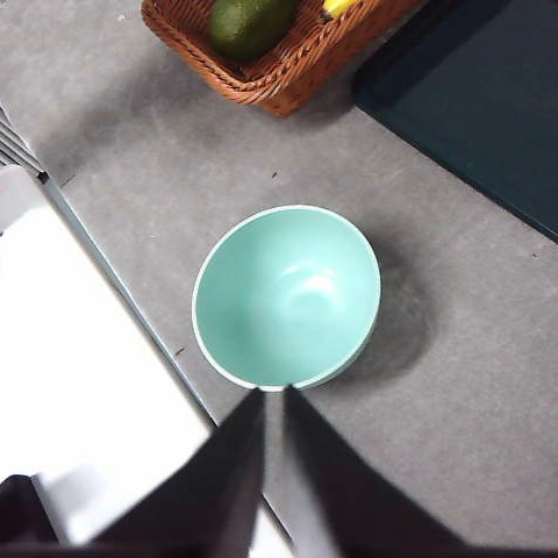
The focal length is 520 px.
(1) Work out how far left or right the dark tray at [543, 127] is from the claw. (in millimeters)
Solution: Right by 185 mm.
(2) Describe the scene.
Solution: A mint-green bowl sits on a grey surface, with the dark jaws of a gripper at its near rim. Beyond it are a brown woven basket holding a dark green fruit and something yellow, and a dark tray-like object. A bright white surface fills the left side.
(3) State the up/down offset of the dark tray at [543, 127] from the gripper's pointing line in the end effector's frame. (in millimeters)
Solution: Up by 38 mm.
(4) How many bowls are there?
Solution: One bowl.
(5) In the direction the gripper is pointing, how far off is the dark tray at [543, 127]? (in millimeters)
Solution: 267 mm.
